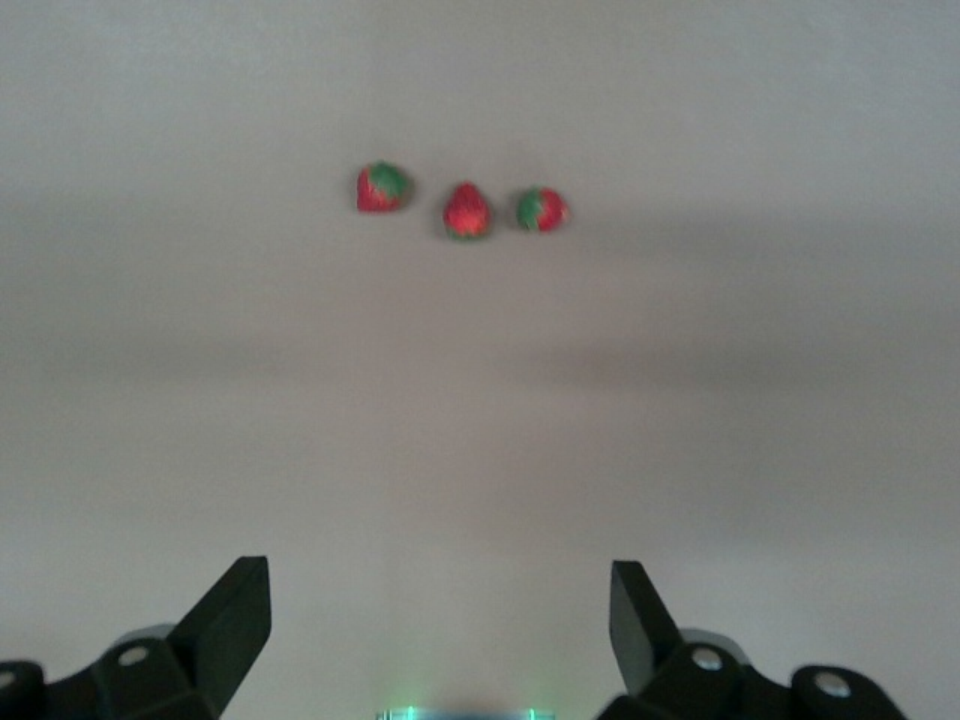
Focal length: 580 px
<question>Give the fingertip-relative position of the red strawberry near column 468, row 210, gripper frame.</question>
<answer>0.3 cm to the right / 13.4 cm up / 24.0 cm forward.</answer>
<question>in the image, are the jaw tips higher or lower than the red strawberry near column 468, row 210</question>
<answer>Lower.</answer>
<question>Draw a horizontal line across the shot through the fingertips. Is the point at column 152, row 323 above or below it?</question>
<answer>Above.</answer>
